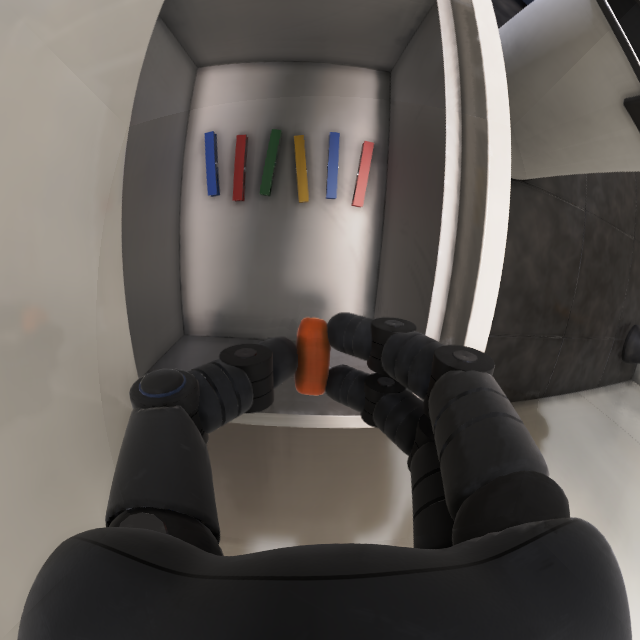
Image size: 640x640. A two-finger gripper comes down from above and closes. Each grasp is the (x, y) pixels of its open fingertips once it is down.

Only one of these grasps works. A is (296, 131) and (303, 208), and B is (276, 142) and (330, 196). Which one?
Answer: A

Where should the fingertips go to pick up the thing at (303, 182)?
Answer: [[285, 170], [316, 167]]

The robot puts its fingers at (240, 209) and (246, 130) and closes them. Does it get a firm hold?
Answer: Yes

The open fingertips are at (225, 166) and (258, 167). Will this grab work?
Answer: Yes

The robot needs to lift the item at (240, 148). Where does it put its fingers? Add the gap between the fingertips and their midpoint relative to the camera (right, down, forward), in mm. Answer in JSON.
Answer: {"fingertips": [[226, 169], [257, 168]], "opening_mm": 34, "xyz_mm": [-82, -159, 263]}

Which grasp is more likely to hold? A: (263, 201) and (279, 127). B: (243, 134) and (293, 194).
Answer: A

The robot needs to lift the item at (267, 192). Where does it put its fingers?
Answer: [[255, 162], [286, 165]]

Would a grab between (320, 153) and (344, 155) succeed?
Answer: Yes

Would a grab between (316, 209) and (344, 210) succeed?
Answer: No

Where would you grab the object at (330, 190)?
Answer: [[316, 165], [347, 167]]

